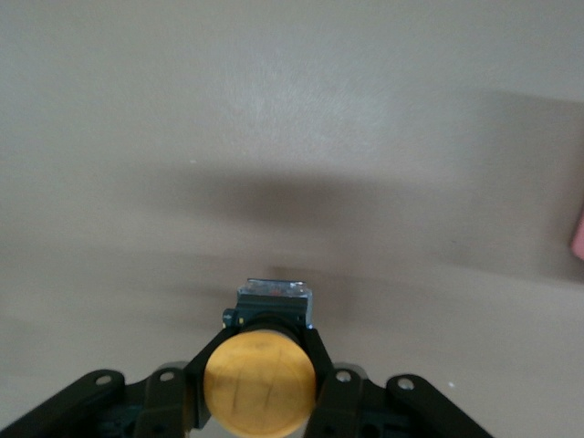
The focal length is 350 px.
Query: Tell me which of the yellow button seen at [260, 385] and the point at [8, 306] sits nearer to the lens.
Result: the yellow button seen at [260, 385]
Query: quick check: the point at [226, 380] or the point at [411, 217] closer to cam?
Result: the point at [226, 380]
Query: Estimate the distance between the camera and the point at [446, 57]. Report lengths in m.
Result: 0.208 meters
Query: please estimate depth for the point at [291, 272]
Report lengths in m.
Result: 0.236 meters
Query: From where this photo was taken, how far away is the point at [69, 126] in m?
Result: 0.222 meters
